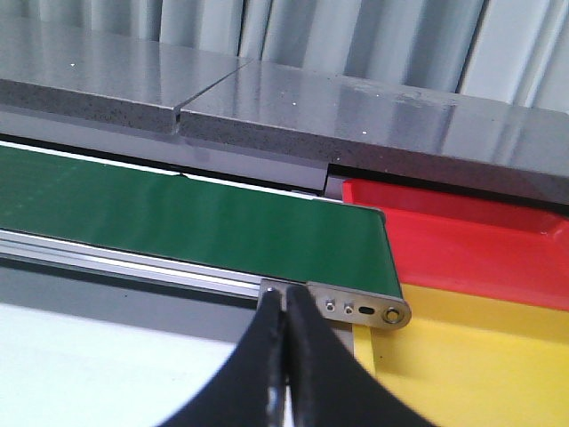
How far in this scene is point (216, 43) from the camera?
3.647 feet

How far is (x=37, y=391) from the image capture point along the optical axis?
29.9cm

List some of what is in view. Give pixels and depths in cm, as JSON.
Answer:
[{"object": "yellow tray", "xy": [471, 356], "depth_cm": 37.7}, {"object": "red tray", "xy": [462, 241], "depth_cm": 57.9}]

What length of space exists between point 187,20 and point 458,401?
1.07 meters

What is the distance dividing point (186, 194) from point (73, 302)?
14.0cm

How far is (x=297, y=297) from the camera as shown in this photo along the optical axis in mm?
107

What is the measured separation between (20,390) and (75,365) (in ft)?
0.12

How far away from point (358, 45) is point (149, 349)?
0.99 m

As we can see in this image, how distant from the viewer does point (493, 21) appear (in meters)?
1.05

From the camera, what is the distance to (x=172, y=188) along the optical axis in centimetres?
44.8

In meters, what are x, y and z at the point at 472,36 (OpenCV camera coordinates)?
(0.459, -0.417, 1.090)

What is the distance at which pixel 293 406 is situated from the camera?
92 mm

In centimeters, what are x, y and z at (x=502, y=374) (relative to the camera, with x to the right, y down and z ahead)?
(17.7, 14.0, 36.2)

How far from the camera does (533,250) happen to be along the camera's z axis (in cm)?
58.3

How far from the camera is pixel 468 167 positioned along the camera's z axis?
59.4 centimetres

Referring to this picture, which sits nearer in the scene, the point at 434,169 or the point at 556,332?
the point at 556,332

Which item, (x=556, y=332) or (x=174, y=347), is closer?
(x=174, y=347)

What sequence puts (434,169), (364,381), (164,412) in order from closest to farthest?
(364,381)
(164,412)
(434,169)
